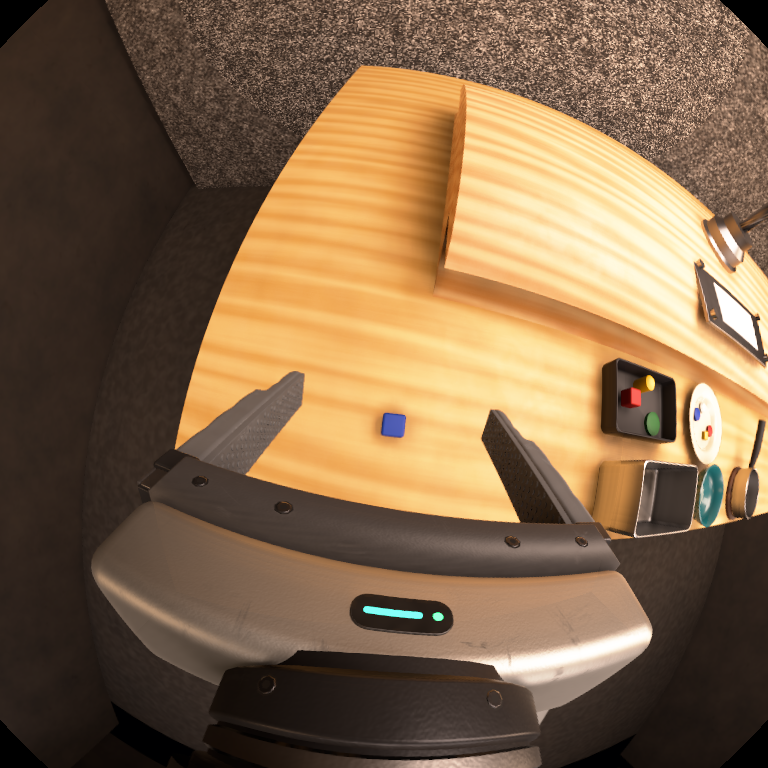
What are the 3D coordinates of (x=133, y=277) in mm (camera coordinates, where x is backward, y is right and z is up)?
(-1115, -1255, 533)

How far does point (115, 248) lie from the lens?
0.932 meters

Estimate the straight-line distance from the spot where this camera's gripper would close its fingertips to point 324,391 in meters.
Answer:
0.146

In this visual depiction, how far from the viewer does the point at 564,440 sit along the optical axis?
1.094 ft

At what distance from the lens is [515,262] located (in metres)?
0.288

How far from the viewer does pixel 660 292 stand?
10.96 inches

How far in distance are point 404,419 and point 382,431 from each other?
0.026 meters

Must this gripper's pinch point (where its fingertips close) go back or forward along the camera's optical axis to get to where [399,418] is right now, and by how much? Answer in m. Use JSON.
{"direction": "forward", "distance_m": 0.106}

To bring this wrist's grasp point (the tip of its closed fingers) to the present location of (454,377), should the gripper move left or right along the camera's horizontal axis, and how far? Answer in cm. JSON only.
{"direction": "right", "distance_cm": 7.2}

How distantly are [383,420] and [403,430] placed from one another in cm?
2.3

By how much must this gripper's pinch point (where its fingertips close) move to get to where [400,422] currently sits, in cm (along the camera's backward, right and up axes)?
(-10.5, 0.9, -2.3)

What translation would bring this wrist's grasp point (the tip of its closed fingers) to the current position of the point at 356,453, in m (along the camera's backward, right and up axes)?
(-0.113, -0.037, -0.058)

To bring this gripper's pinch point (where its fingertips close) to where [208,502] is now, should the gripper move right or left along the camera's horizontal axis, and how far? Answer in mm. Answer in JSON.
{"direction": "left", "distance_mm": 50}

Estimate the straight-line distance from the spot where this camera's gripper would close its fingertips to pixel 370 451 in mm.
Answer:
130

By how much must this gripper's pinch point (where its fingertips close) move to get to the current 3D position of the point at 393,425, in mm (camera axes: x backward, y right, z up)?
(-104, 2, -26)

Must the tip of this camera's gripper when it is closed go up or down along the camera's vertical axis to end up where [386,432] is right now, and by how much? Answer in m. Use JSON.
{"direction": "down", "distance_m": 0.033}

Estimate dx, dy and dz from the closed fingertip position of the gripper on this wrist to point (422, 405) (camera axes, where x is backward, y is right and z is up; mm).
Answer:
(-128, 34, -8)

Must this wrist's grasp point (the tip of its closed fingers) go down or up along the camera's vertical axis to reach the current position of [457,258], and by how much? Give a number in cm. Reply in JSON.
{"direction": "up", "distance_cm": 14.6}

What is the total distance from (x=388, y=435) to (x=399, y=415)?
2.3 cm

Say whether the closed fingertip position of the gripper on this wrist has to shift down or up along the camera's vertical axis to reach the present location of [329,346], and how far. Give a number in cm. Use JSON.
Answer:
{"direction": "up", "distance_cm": 5.9}
